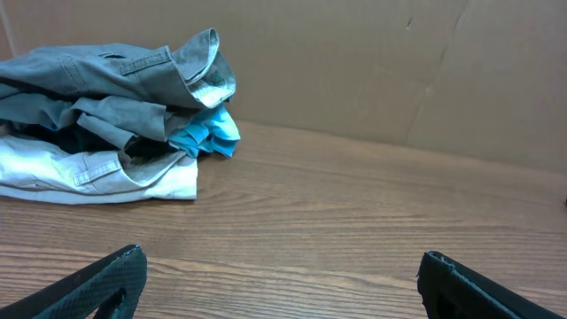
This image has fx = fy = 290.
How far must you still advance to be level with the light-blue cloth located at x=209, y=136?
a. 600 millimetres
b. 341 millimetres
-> b.
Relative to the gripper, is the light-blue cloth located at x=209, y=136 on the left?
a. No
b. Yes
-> b.
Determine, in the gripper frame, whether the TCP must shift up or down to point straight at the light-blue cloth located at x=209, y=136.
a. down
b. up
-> a.
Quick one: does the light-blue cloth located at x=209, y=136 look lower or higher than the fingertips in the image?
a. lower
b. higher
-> b.
